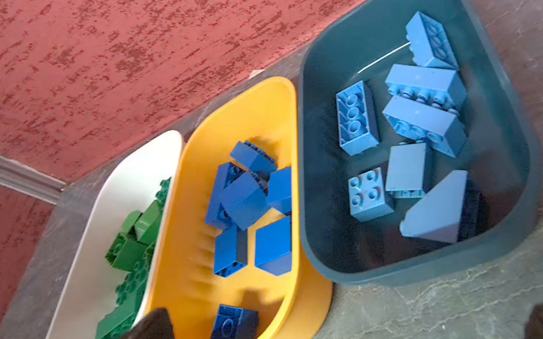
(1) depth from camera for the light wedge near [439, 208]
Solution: 9.0 inches.
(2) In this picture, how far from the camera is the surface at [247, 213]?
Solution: 15.2 inches.
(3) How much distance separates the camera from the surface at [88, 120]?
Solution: 28.4 inches.
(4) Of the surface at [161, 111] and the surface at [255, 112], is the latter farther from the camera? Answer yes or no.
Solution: No.
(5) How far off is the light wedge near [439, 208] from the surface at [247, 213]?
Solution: 8.1 inches.
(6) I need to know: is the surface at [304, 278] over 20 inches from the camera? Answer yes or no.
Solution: No.
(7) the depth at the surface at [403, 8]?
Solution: 12.6 inches.
